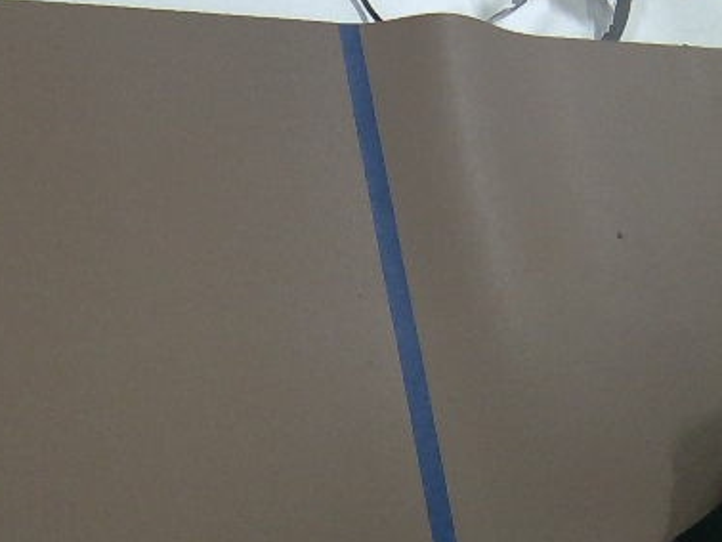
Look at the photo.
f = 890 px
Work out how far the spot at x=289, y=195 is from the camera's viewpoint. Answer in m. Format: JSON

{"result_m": 0.391}

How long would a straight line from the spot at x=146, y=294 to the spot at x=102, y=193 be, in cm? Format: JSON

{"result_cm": 4.8}

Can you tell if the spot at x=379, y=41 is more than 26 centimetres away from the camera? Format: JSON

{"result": true}

